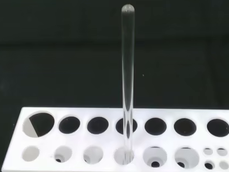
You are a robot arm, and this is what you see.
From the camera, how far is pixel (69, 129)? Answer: About 35.5 cm.
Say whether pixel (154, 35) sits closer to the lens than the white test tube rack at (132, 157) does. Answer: Nope.
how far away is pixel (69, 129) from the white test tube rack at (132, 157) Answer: About 7.8 cm.
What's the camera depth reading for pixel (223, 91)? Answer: About 46.0 cm.
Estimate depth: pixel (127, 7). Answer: About 19.5 cm.
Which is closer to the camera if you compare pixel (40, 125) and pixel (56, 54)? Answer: Pixel (40, 125).
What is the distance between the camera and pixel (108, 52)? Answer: About 52.5 cm.
